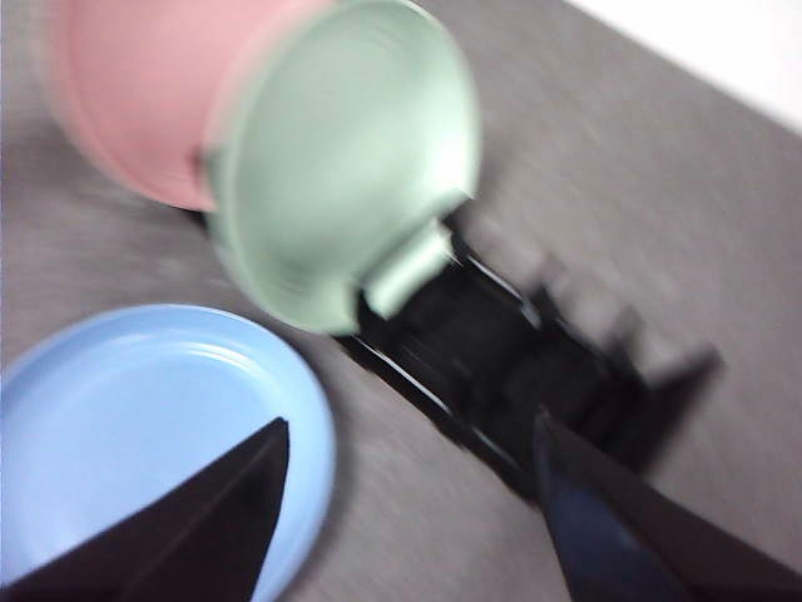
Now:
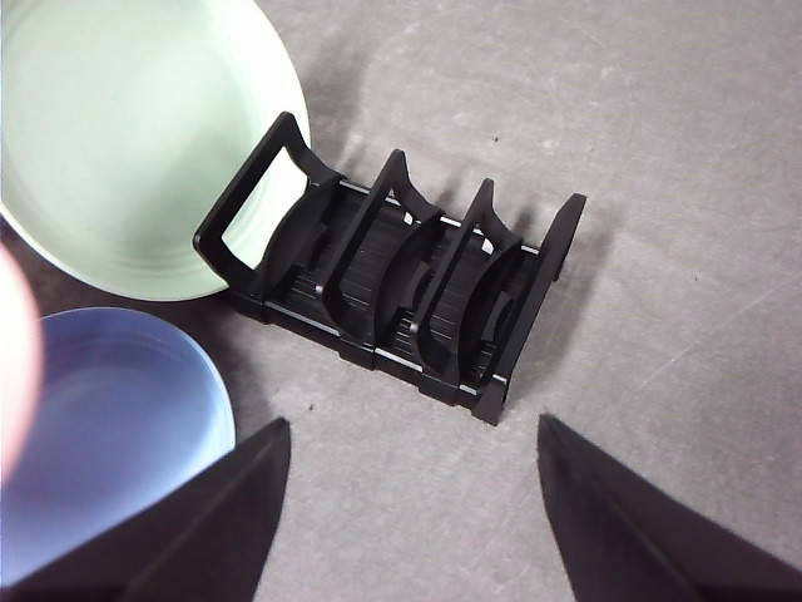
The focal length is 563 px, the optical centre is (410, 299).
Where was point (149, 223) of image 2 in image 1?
[308, 252]
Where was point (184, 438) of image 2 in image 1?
hidden
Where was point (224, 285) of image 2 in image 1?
[356, 328]
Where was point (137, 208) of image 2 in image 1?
[304, 236]
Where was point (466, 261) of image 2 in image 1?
[577, 374]
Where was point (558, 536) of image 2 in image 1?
on the gripper
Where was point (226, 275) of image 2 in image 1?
[361, 321]
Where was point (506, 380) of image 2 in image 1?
hidden
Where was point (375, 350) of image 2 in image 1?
[470, 430]
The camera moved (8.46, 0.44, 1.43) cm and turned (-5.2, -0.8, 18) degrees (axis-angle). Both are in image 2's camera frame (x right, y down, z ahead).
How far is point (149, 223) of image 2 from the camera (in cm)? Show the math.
Same point in image 1: (308, 252)
Lens distortion: small
Corrected for the turn = (308, 252) rotated by (5.2, 0.8, -18) degrees = (298, 234)
Disparity in x = 298 - 149 = 149 px
Pixels from centre = 298 - 410 = -112 px
Depth = (focal length × move right - pixels from centre × move ahead) / disparity = (563 × 8.46 - (-112) × 1.43) / 149 = (4762.98 - (-160.16)) / 149 = 4923.14 / 149 = 33.0 cm
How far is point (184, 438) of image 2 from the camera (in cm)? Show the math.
Same point in image 1: hidden, so can't triangulate
Estimated depth ≈ 34.2 cm
